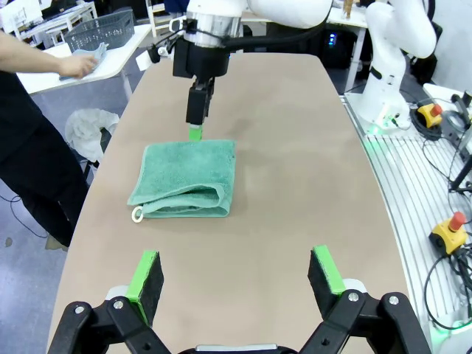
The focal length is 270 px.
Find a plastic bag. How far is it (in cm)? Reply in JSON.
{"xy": [84, 125], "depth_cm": 128.2}
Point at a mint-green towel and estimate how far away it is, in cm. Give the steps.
Position in the image: (186, 181)
Edge pixels: (139, 178), (233, 178)
Size in pixels = 233 - 139 = 94 px
True size ~ 19.1 cm
Distance from the camera = focal length * true size / size in pixels = 270 * 19.1 / 94 = 54.9 cm
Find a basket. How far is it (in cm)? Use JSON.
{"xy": [113, 29], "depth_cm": 94.5}
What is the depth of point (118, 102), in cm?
229.2
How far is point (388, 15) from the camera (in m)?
0.553
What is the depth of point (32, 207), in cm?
93.6
